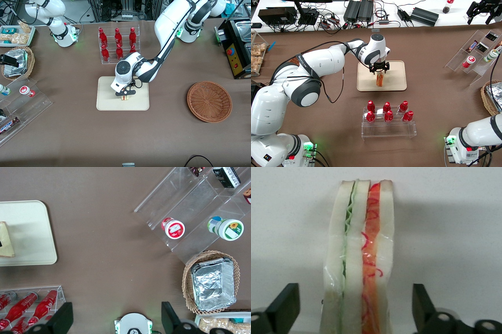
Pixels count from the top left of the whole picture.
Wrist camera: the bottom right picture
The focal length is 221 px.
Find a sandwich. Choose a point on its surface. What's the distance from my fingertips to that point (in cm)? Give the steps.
Where the fingertips would meet: at (357, 289), depth ≈ 16.3 cm
Sandwich: at (359, 267), depth ≈ 14.6 cm
Ahead = object depth − fingertip depth = 14.6 − 16.3 = -1.7 cm
Right of the fingertips ≈ 0.3 cm
Down from the fingertips ≈ -2.0 cm
Total distance = √(ahead² + right² + down²) = √((-1.7)² + 0.3² + (-2.0)²) = 2.6 cm
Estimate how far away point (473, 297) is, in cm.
23.4
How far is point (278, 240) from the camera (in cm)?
21.3
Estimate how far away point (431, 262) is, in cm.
22.3
